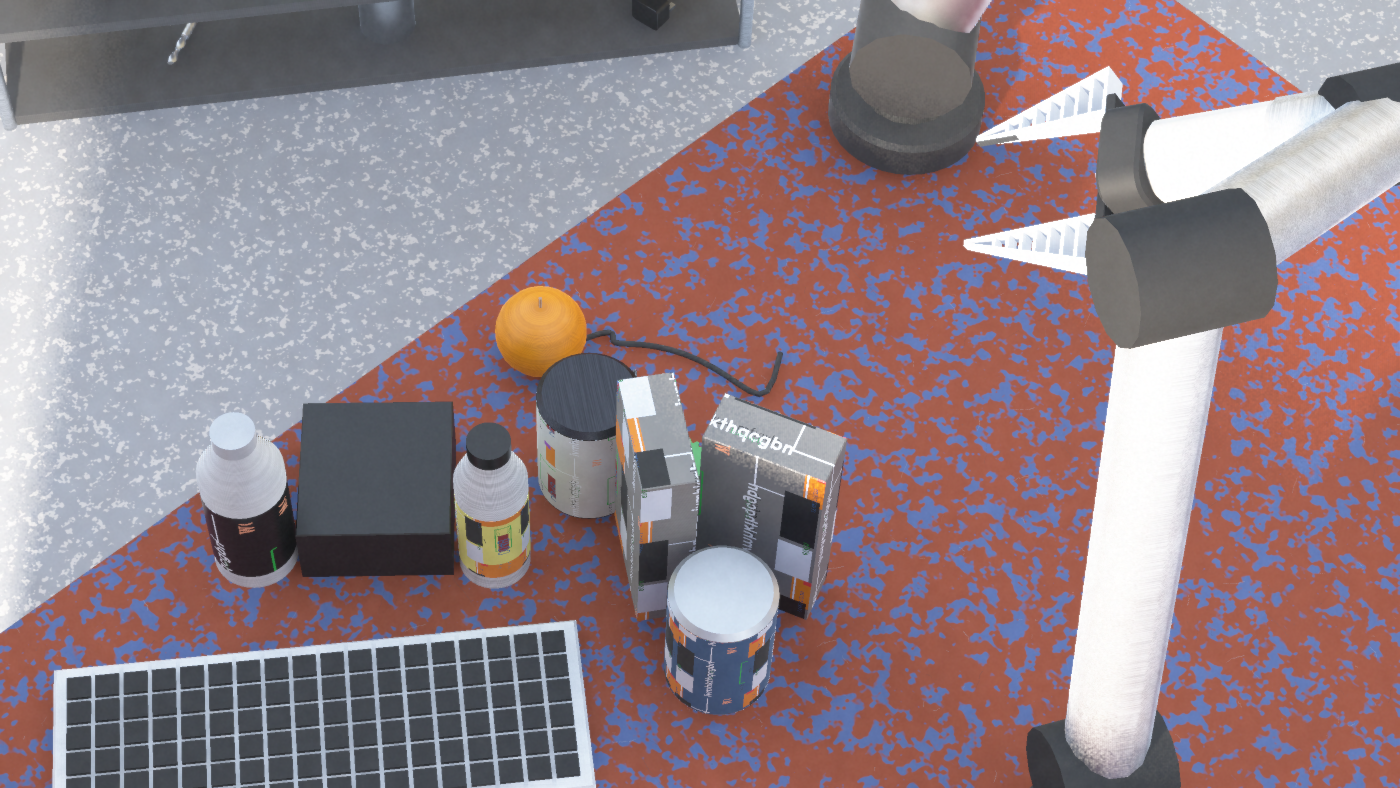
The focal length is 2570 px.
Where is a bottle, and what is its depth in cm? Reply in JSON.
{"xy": [492, 509], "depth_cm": 173.1}
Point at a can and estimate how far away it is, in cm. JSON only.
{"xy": [720, 629], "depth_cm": 167.9}
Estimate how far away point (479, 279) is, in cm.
286.0
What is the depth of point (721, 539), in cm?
177.3
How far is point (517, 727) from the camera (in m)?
1.737
